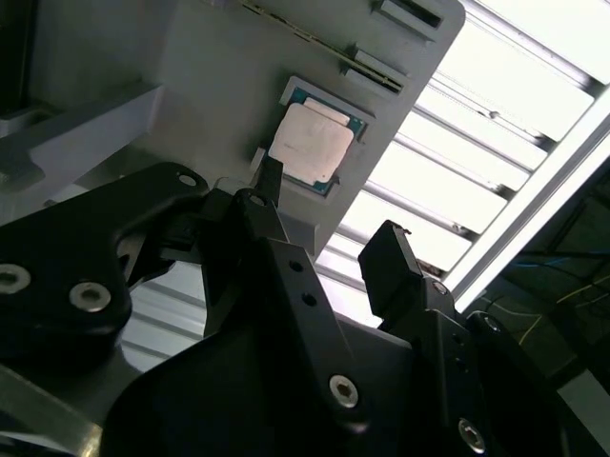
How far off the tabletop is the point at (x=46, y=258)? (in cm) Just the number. 18.8
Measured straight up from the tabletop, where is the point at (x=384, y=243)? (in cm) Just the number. 11.9
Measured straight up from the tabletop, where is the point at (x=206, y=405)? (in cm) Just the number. 20.5
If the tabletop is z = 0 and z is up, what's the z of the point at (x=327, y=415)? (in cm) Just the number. 20.7
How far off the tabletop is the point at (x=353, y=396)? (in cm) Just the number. 20.2
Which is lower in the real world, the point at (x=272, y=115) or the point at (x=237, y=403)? point at (x=272, y=115)
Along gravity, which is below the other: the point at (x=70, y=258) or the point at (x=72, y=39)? point at (x=72, y=39)
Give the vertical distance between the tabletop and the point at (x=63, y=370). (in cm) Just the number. 20.2
